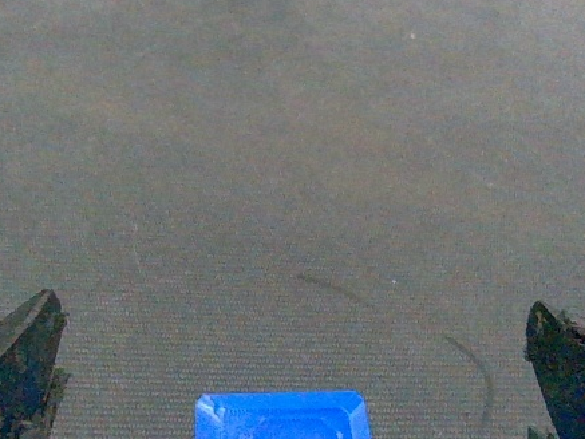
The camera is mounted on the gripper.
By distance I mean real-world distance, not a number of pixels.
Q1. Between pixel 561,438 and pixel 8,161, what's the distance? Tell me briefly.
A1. Roughly 290 millimeters in a straight line.

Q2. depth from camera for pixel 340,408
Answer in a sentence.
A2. The camera is 137 millimeters from pixel 340,408.

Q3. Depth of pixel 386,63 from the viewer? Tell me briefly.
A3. 408 millimeters, roughly.

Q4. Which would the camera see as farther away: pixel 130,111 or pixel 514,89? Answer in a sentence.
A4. Pixel 514,89 lies farther out.

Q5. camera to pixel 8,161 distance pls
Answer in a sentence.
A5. The depth is 291 millimeters.

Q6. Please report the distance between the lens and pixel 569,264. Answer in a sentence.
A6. I'd say 291 millimeters.

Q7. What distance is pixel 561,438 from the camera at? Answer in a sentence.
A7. It's roughly 98 millimeters from the lens.

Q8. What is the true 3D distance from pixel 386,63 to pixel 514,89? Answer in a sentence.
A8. I'd say 95 millimeters.

